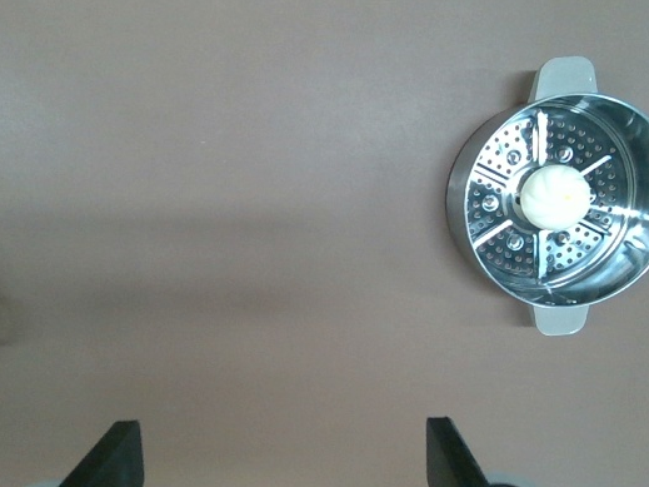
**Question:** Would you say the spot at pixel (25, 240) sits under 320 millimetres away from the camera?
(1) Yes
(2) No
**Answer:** (2)

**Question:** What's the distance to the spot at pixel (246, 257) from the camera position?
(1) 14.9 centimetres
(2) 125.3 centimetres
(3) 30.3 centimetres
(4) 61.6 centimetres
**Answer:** (4)

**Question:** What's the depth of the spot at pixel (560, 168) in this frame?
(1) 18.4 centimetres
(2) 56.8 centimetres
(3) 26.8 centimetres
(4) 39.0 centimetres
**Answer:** (2)

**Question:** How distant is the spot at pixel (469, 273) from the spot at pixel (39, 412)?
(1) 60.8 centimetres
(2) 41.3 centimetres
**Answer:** (1)

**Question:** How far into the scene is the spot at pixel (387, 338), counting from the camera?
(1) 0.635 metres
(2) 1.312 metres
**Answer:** (1)

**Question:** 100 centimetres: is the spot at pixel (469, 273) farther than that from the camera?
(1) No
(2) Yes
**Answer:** (1)

